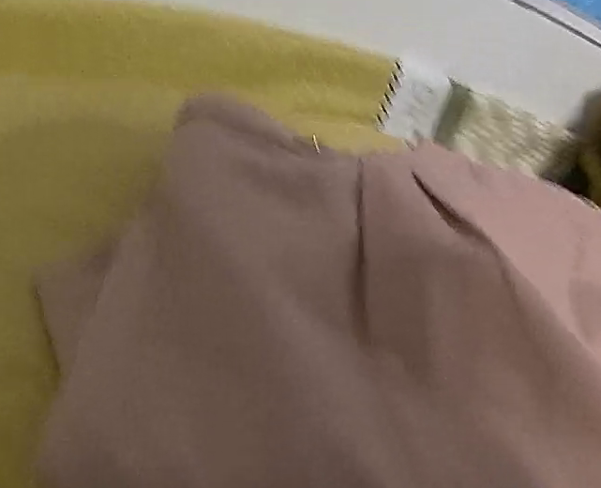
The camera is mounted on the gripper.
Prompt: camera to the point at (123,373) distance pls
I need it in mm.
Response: The point at (123,373) sits about 167 mm away.

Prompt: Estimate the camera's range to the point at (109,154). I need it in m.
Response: 0.300 m.

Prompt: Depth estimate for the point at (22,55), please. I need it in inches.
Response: 14.4 in or so.

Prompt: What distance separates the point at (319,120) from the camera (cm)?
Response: The camera is 42.4 cm from the point at (319,120).

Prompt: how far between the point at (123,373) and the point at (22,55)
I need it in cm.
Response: I get 30.4 cm.

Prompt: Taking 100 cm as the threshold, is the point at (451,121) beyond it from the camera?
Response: no

